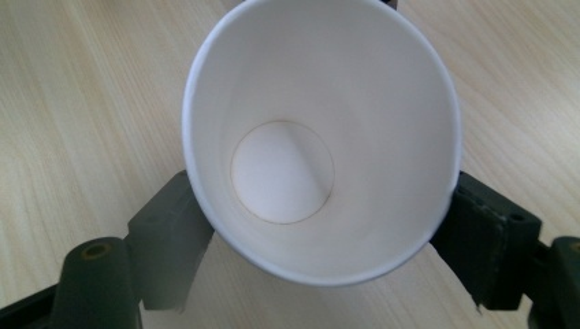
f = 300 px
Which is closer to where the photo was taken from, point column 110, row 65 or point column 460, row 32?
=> Point column 110, row 65
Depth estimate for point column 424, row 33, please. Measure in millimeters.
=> 214 mm
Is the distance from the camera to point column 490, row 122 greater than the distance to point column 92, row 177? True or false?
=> True
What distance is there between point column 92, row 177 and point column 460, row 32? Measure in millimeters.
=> 263 mm
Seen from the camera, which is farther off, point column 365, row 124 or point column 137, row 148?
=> Point column 137, row 148
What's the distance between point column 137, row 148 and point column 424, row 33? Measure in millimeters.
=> 208 mm
